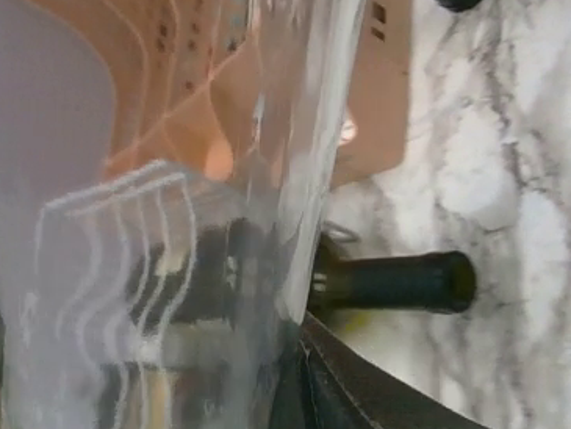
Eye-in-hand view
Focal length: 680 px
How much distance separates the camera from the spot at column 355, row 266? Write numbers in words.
Three hundred sixty-nine millimetres.

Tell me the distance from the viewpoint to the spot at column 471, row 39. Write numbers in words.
Four hundred thirty-eight millimetres.

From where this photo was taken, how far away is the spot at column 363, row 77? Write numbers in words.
Four hundred forty millimetres.

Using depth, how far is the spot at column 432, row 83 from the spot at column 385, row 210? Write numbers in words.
Eighty-five millimetres.

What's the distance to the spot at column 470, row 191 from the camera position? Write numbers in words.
Three hundred ninety-nine millimetres.

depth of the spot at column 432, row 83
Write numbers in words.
Four hundred fifty millimetres.

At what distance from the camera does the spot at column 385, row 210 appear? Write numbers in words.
Four hundred forty-four millimetres.

